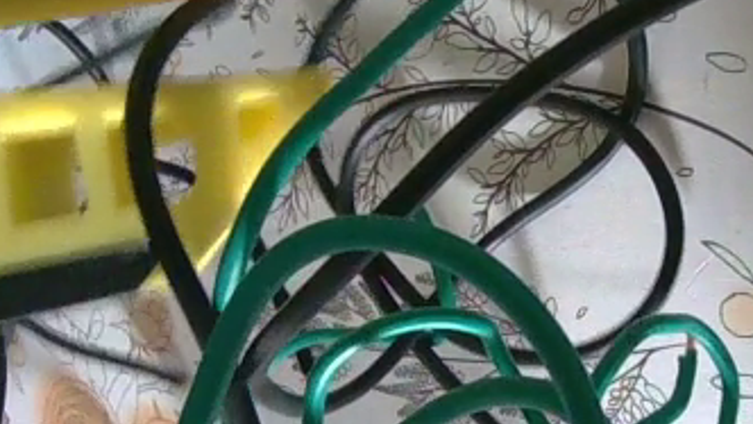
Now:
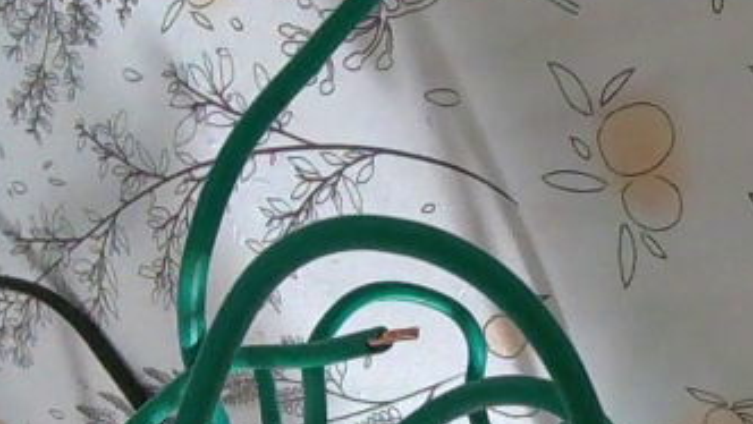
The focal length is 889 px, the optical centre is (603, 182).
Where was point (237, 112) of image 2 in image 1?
[483, 37]
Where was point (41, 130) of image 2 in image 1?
[258, 18]
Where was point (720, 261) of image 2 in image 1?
out of view
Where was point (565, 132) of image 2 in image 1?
out of view
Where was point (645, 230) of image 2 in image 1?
out of view
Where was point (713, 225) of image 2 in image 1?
out of view
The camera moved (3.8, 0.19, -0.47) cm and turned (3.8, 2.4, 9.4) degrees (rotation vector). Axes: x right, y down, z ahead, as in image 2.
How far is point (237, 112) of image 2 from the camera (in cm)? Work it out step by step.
Same point in image 1: (483, 37)
Lens distortion: small
Without the rotation = (483, 37) rotated by (-3.8, -2.4, -9.4) degrees = (429, 120)
Disparity in x = 429 − 237 = 192 px
Pixels from centre = 429 − 603 = -174 px
Depth = (focal length × move right − pixels from centre × move ahead) ÷ disparity = (889 × 3.8 − (-174) × (-0.47)) ÷ 192 = (3378.2 − 81.78) ÷ 192 = 3296.42 ÷ 192 = 17.2 cm
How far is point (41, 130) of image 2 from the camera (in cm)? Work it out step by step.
Same point in image 1: (258, 18)
Lens distortion: small
Without the rotation = (258, 18) rotated by (-3.8, -2.4, -9.4) degrees = (200, 138)
Disparity in x = 200 − 41 = 159 px
Pixels from centre = 200 − 603 = -403 px
Depth = (focal length × move right − pixels from centre × move ahead) ÷ disparity = (889 × 3.8 − (-403) × (-0.47)) ÷ 159 = (3378.2 − 189.41) ÷ 159 = 3188.79 ÷ 159 = 20.1 cm
